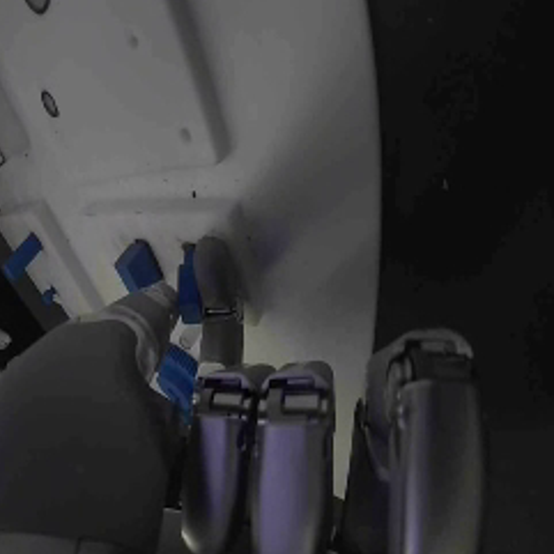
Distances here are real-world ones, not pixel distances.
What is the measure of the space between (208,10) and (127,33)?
0.03 metres

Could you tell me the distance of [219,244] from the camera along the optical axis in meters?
0.12

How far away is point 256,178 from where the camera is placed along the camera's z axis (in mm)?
112

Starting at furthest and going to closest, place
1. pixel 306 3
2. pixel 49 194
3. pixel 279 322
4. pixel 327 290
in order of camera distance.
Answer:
pixel 49 194 → pixel 279 322 → pixel 327 290 → pixel 306 3

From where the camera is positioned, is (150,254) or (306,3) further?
(150,254)

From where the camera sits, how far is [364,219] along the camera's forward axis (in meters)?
0.10

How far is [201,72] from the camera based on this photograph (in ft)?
0.30

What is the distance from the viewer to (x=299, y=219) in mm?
113

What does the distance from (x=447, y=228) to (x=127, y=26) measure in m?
0.11

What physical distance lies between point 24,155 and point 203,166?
0.17 metres

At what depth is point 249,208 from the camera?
121 millimetres

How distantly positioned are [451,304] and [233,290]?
0.273 ft

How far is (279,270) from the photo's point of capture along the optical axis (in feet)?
0.43

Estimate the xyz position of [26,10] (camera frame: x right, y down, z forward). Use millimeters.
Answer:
(-95, -99, 88)

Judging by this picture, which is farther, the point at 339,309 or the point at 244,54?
the point at 339,309

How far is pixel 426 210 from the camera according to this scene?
0.311 feet

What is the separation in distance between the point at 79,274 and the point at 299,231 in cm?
21.0

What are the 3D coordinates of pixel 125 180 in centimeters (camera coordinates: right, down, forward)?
(-7.4, -4.2, 14.4)

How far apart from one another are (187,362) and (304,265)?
133 mm

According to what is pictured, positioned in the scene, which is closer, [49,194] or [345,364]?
[345,364]

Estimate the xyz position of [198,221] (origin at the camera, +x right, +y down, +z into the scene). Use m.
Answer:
(-0.031, -0.018, 0.125)

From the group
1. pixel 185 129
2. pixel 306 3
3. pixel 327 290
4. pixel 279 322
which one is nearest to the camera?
pixel 306 3

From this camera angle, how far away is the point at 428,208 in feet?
0.31
